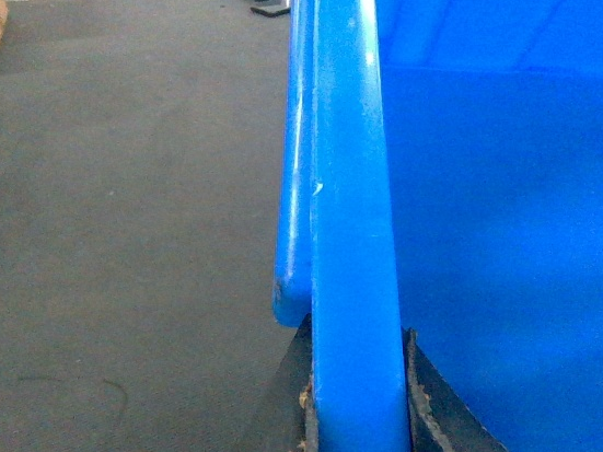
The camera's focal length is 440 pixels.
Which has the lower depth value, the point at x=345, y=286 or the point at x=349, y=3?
The point at x=345, y=286.
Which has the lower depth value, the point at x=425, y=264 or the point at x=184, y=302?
The point at x=425, y=264.
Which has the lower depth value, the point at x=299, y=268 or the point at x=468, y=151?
The point at x=299, y=268.
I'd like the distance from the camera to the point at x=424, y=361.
0.081 metres.
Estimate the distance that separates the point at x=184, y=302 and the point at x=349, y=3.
0.370 metres.
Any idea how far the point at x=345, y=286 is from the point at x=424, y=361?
0.021 metres.
